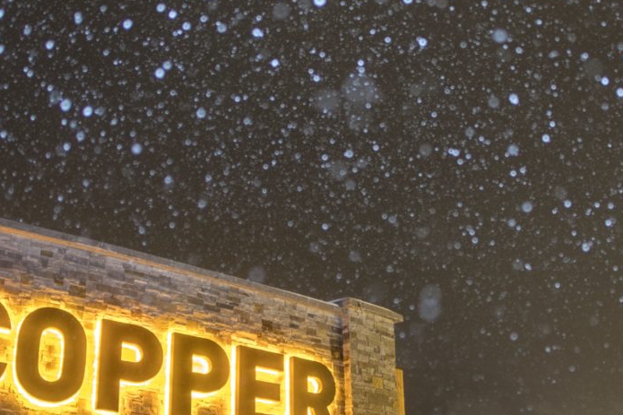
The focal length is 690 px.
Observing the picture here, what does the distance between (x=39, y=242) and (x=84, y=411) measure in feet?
10.00

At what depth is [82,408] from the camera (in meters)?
12.1

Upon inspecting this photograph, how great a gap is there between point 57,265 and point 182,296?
7.93ft

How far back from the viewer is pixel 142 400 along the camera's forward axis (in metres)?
12.8

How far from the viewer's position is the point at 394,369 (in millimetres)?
16909

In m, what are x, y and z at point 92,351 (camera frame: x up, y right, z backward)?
(-2.58, -3.82, -12.53)

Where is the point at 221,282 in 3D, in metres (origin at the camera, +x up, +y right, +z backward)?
(-1.58, -1.80, -14.40)

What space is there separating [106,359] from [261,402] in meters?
3.35

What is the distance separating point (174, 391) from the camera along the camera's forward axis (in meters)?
13.1

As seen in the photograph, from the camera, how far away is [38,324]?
1215 cm

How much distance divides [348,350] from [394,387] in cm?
180

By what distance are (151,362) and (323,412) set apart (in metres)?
4.13

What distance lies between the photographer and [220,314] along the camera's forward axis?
14.2 meters

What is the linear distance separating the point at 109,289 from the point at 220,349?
98.6 inches

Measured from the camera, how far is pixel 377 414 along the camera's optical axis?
52.2 ft

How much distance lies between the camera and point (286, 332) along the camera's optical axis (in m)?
15.1

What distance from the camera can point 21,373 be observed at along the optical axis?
38.5 feet

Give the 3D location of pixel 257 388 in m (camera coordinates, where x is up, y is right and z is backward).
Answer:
(-3.74, -1.06, -14.27)
